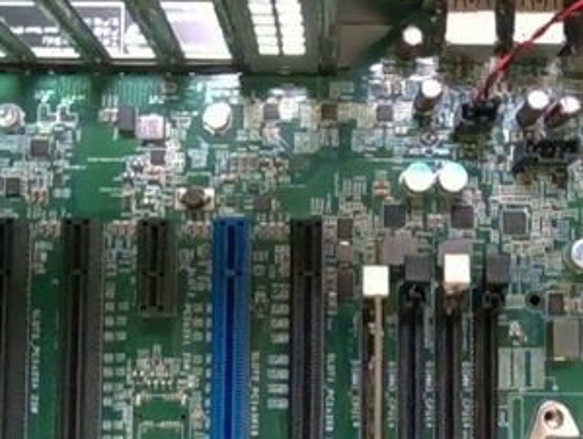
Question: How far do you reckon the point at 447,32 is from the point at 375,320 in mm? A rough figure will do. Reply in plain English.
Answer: From the point at 447,32 to the point at 375,320 it is 79 mm.

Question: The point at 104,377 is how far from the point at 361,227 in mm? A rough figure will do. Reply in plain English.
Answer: The segment joining the point at 361,227 and the point at 104,377 has a length of 82 mm.

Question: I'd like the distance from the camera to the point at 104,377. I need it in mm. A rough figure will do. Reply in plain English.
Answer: The camera sees the point at 104,377 at a depth of 212 mm.

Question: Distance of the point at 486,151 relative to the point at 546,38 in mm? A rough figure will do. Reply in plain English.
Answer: Going straight from the point at 546,38 to the point at 486,151 covers 34 mm.

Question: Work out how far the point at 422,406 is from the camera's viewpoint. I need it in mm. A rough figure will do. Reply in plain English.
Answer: The point at 422,406 is at a depth of 204 mm.

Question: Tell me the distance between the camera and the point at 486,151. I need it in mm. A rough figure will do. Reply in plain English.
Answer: In camera coordinates, the point at 486,151 has a depth of 217 mm.

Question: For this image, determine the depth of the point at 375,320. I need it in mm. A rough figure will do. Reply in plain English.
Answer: The estimated depth of the point at 375,320 from the camera is 189 mm.

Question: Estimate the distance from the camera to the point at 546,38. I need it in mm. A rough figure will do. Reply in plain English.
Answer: The camera is separated from the point at 546,38 by 205 mm.

